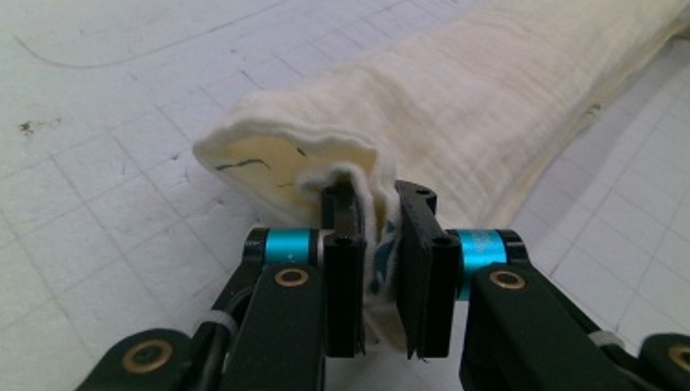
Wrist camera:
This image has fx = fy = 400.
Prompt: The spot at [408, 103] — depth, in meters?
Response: 0.101 meters, roughly.

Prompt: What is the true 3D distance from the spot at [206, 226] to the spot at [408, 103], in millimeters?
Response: Around 74 millimeters.

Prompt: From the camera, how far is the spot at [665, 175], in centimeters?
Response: 17.9 centimeters or so.

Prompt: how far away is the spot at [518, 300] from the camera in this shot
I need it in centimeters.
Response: About 6.5 centimeters.

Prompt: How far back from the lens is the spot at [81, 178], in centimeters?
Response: Its depth is about 13.0 centimeters.

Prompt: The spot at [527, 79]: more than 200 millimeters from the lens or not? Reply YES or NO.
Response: NO.

